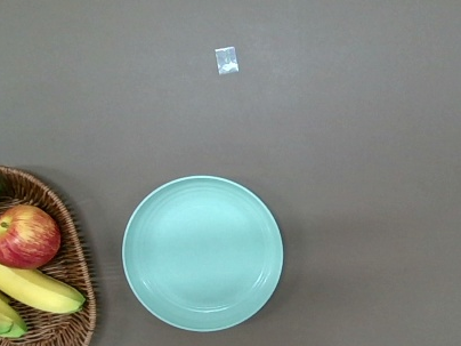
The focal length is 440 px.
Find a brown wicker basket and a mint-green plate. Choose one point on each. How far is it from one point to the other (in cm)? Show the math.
Brown wicker basket: at (58, 321), depth ≈ 57.7 cm
Mint-green plate: at (202, 255), depth ≈ 56.8 cm
Offset in the image plane ≈ 21.0 cm
Depth offset = 57.7 − 56.8 = 0.9 cm
Distance = √(offset in the image plane² + depth offset²) = √(21.0² + 0.9²) = 21.0 cm
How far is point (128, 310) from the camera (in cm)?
58.3
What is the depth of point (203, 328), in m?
0.563
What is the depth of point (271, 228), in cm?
55.1
